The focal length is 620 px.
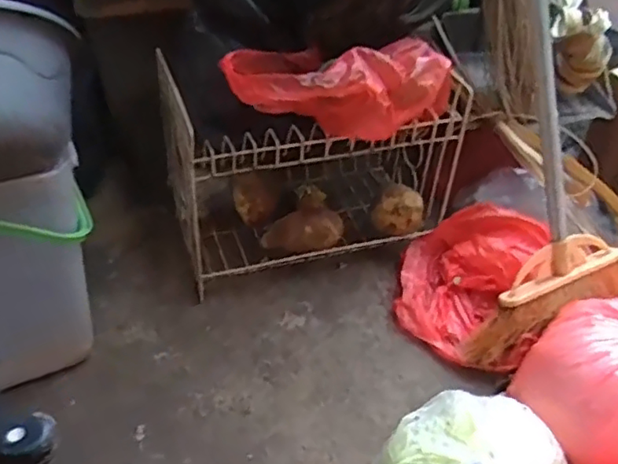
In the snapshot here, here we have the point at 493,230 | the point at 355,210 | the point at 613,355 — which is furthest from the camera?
the point at 355,210

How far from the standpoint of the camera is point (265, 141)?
0.841 metres

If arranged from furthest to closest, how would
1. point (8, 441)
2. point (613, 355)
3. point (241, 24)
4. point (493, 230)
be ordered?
point (493, 230) > point (241, 24) > point (613, 355) > point (8, 441)

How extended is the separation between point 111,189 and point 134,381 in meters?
0.422

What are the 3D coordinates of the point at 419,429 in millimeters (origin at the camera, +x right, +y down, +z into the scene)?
(128, 227, 715)

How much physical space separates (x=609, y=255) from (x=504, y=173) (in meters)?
0.229

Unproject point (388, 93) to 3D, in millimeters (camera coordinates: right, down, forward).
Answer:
(102, -178, 793)

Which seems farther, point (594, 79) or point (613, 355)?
point (594, 79)

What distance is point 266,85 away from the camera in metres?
0.752

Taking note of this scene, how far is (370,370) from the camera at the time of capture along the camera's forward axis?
89.4 cm

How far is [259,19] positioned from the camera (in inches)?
32.85

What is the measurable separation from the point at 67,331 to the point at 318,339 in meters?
0.355

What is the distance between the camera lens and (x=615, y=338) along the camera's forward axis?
0.761 m

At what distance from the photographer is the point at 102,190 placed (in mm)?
1153

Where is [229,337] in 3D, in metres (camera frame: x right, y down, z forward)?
(-0.118, 0.157, 0.921)

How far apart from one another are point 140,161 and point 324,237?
15.23 inches

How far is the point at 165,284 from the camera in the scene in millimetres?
982

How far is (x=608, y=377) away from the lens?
727 mm

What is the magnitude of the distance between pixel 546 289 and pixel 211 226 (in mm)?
528

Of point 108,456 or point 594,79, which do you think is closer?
point 108,456

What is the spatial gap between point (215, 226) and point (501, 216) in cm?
46.5

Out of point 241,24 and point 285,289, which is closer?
point 241,24

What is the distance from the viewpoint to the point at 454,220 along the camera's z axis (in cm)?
102.1
